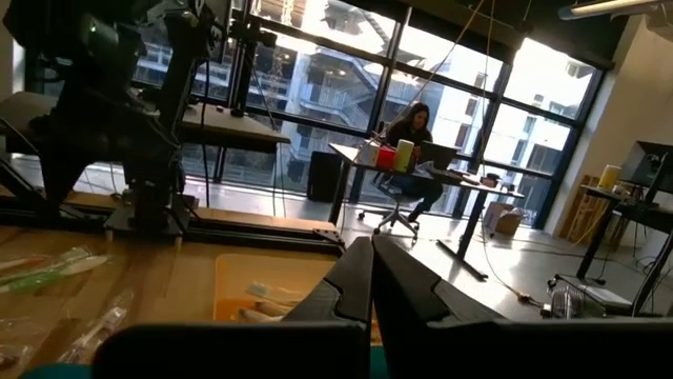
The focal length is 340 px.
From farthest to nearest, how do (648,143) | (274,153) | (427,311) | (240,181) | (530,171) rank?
1. (530,171)
2. (240,181)
3. (648,143)
4. (274,153)
5. (427,311)

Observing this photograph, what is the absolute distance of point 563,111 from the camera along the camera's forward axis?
163.93 inches

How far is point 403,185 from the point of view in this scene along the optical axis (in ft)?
9.971

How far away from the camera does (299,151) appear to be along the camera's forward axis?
3572mm

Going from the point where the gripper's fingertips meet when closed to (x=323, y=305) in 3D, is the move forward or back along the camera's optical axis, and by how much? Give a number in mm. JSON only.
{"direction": "back", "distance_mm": 47}

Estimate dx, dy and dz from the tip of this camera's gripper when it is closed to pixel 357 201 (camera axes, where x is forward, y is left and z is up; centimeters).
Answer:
(363.7, -13.7, -12.3)

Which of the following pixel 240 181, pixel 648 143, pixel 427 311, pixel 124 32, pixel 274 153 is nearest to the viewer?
pixel 427 311

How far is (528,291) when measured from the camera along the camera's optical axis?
280.5 centimetres

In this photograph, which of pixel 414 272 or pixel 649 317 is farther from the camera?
pixel 649 317

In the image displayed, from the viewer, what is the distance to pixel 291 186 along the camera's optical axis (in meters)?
3.642

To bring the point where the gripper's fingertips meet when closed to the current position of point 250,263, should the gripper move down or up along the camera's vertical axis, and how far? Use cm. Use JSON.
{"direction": "down", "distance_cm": 8.9}

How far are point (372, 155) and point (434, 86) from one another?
6.078ft

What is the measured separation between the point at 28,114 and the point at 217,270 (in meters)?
0.841

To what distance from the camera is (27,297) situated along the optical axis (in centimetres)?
39.9

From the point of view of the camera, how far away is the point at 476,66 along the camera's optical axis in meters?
3.776

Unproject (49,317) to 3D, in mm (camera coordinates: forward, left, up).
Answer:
(379, 332, -145)

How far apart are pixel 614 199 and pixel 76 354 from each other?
3.313m

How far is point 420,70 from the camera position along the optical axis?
3.628 metres

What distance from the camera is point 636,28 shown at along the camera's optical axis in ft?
12.271

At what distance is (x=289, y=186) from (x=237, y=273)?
3.190 metres

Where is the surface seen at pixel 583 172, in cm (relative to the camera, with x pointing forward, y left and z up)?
(411.6, -292.6, 20.2)

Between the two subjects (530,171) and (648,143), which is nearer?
(648,143)

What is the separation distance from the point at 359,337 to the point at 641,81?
17.300 ft

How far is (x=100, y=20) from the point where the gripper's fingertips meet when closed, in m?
0.403

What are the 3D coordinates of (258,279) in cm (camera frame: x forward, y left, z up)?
(49.1, 12.4, -13.1)

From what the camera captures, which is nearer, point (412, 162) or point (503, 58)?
point (412, 162)

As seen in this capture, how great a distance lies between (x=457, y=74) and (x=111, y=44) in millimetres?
3883
